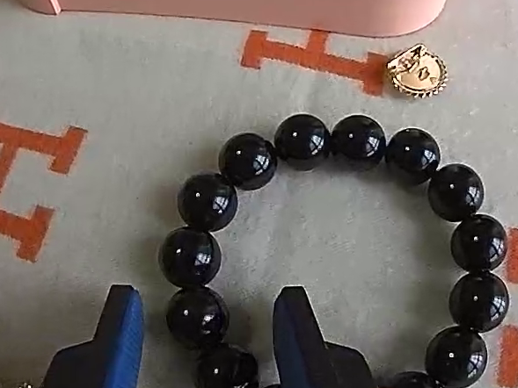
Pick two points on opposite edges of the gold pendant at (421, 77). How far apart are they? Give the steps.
Physical size ≈ 1.8 cm
Edge pixels: (397, 53), (437, 93)
Apparent size = √((437 − 397)² + (93 − 53)²) = 57 px
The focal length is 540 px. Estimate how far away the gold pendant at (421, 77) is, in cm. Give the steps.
Distance from the camera = focal length × physical size / apparent size = 540 × 1.8 / 57 = 17.1 cm
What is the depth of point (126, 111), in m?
0.17
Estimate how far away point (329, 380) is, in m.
0.08
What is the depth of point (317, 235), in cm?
14.2
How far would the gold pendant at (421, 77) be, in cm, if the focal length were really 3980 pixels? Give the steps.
Distance from the camera = focal length × physical size / apparent size = 3980 × 1.8 / 57 = 125.7 cm
